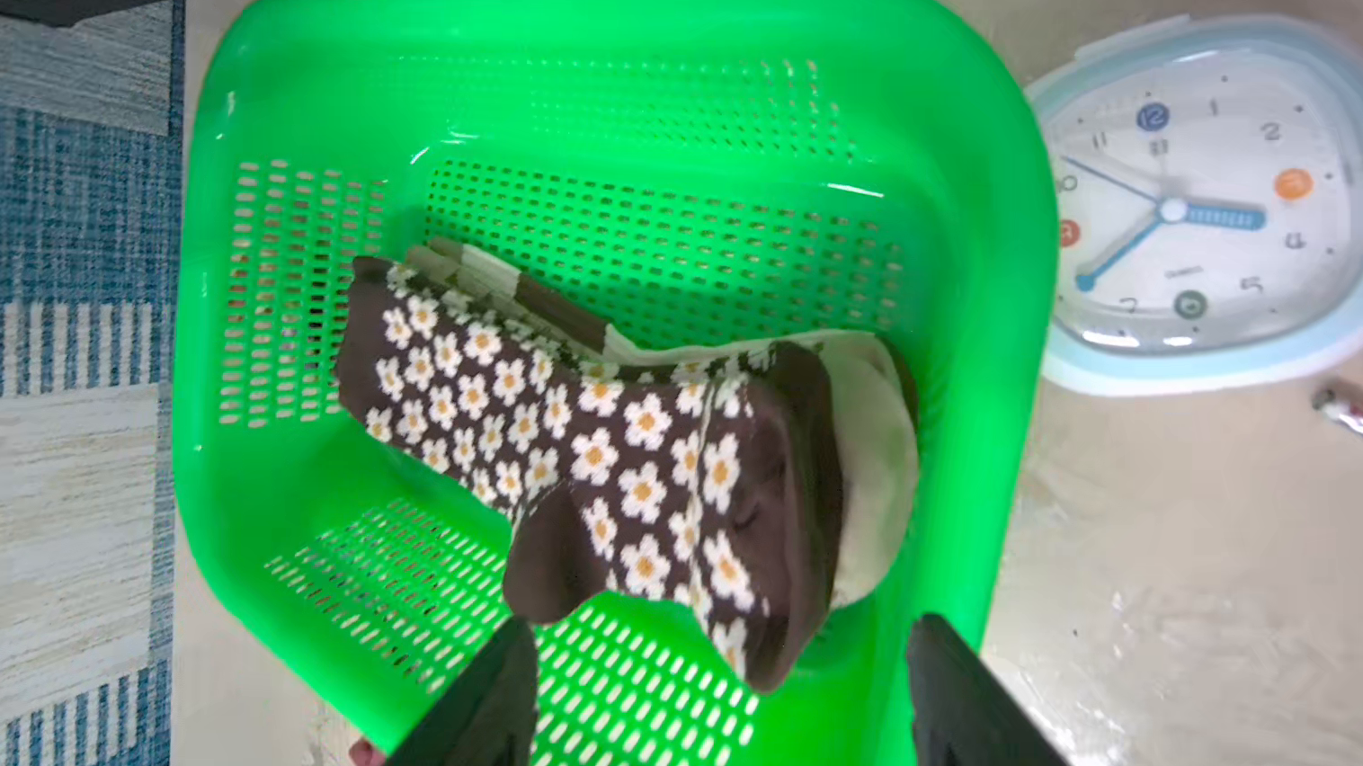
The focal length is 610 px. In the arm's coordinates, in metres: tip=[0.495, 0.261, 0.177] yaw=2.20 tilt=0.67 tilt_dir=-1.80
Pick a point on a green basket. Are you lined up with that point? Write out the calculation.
Green basket: pixel (1014, 341)
Going straight down, the gripper lands at: (873, 507)
Offset right in the image: about 0.039 m
Offset up in the image: about 0.047 m
Image right, in the arm's axes = (cos(yaw), sin(yaw)) = (cos(2.20), sin(2.20)) = (-0.589, 0.808)
Image up, in the arm's axes = (-sin(yaw), cos(yaw)) = (-0.808, -0.589)
Move = offset right * image right + offset up * image up = 0.039 * (-0.589, 0.808) + 0.047 * (-0.808, -0.589) = (-0.061, 0.004) m
Goal = tip + move = (0.495, 0.261) + (-0.061, 0.004) = (0.434, 0.265) m
Length of the move = sqrt((-0.061)^2 + 0.004^2) = 0.061 m
Lined up (within 0.02 m)? 0.061 >= 0.02, so no
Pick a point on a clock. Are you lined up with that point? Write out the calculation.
Clock: pixel (1215, 200)
Going straight down, the gripper lands at: (873, 507)
Offset right in the image: about 0.088 m
Offset up in the image: about 0.083 m
Image right, in the arm's axes = (cos(yaw), sin(yaw)) = (cos(2.20), sin(2.20)) = (-0.589, 0.808)
Image up, in the arm's axes = (-sin(yaw), cos(yaw)) = (-0.808, -0.589)
Move = offset right * image right + offset up * image up = 0.088 * (-0.589, 0.808) + 0.083 * (-0.808, -0.589) = (-0.119, 0.022) m
Goal = tip + move = (0.495, 0.261) + (-0.119, 0.022) = (0.376, 0.283) m
Length of the move = sqrt((-0.119)^2 + 0.022^2) = 0.121 m
Lined up (within 0.02 m)? 0.121 >= 0.02, so no
